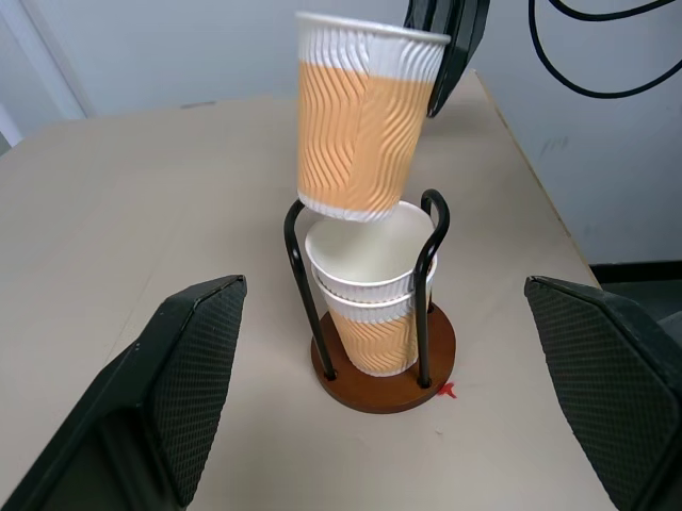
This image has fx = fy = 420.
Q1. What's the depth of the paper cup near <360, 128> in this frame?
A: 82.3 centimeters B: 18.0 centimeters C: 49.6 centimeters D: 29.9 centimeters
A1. B: 18.0 centimeters

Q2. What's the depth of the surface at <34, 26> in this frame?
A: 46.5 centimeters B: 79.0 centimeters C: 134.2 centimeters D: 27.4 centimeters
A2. B: 79.0 centimeters

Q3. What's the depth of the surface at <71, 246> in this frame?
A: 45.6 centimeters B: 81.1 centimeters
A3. A: 45.6 centimeters

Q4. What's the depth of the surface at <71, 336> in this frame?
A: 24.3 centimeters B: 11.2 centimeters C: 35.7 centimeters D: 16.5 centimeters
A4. C: 35.7 centimeters

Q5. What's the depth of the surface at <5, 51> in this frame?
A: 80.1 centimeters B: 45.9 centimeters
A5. A: 80.1 centimeters

